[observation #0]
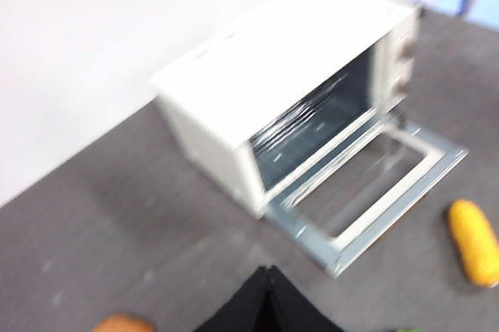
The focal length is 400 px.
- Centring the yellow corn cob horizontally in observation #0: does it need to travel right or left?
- Left.
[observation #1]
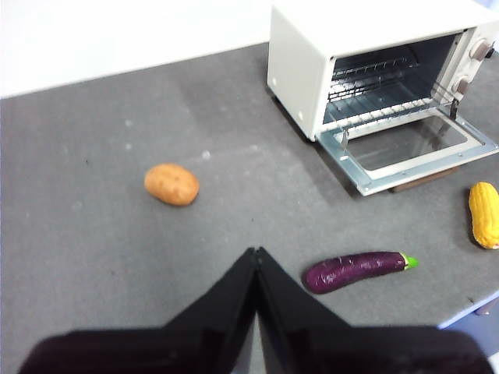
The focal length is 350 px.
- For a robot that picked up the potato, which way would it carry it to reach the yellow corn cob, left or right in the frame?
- Right.
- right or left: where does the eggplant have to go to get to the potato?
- Left.
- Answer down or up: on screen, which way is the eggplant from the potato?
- Down.
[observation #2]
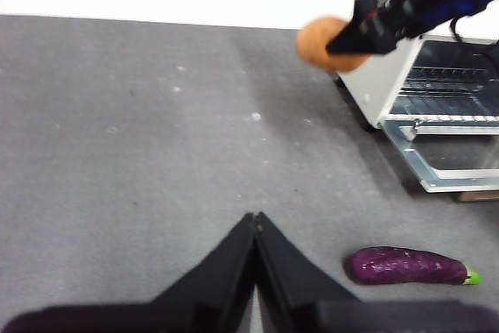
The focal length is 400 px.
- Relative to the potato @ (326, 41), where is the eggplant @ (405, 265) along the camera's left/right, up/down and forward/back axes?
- 8.4 centimeters right, 26.3 centimeters down, 2.9 centimeters back.
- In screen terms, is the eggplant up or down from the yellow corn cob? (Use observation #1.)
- Down.
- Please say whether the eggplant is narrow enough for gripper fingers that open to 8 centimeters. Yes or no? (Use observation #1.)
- Yes.
